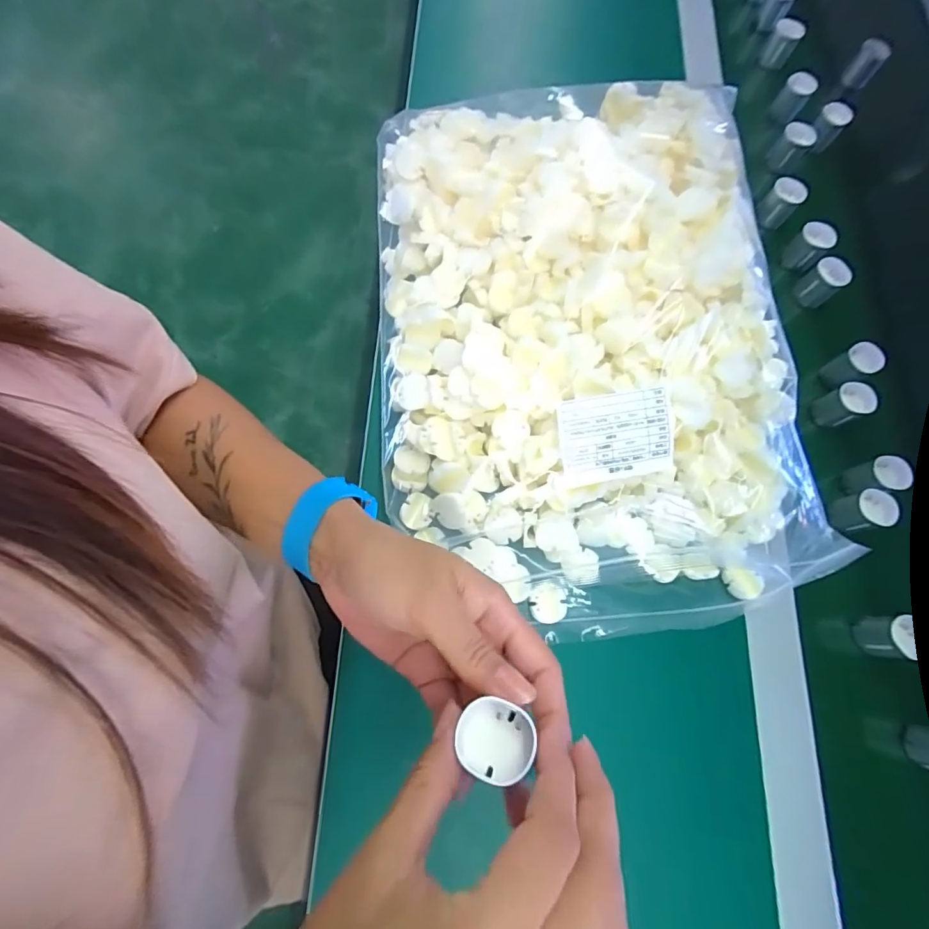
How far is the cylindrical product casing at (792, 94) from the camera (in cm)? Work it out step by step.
Endpoints: (810, 73), (773, 121)
Physical size ≈ 6.4 cm
Apparent size = √((810 - 773)² + (121 - 73)²) = 61 px
Focal length ≈ 510 px
Distance from the camera = focal length · physical size / apparent size = 510 · 6.4 / 61 = 53.5 cm
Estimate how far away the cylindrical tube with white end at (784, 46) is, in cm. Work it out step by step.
Endpoints: (796, 19), (767, 69)
Physical size ≈ 6.6 cm
Apparent size = √((796 - 767)² + (69 - 19)²) = 58 px
Distance from the camera = focal length · physical size / apparent size = 510 · 6.6 / 58 = 58.0 cm
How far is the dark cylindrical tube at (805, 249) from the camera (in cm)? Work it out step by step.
Endpoints: (780, 267), (832, 226)
Physical size ≈ 6.3 cm
Apparent size = √((832 - 780)² + (267 - 226)²) = 66 px
Distance from the camera = focal length · physical size / apparent size = 510 · 6.3 / 66 = 48.7 cm
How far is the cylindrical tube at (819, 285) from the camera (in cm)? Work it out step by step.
Endpoints: (795, 301), (846, 263)
Physical size ≈ 5.9 cm
Apparent size = √((846 - 795)² + (301 - 263)²) = 64 px
Distance from the camera = focal length · physical size / apparent size = 510 · 5.9 / 64 = 47.0 cm
